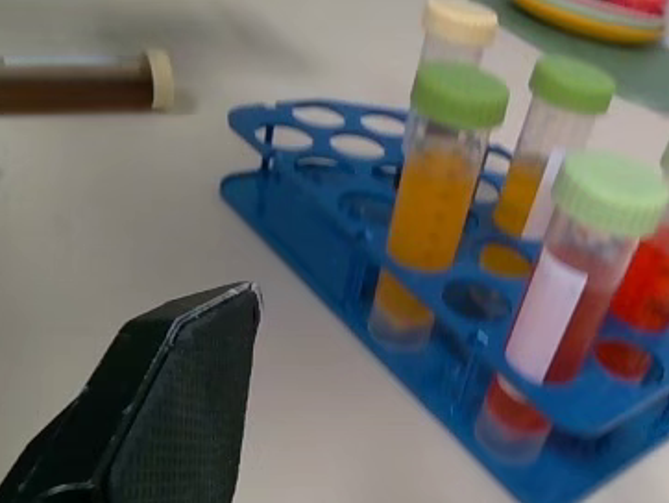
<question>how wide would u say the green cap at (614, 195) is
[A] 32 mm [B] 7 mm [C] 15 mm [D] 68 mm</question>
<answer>A</answer>
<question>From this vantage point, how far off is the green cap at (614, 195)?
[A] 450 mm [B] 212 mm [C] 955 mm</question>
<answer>B</answer>
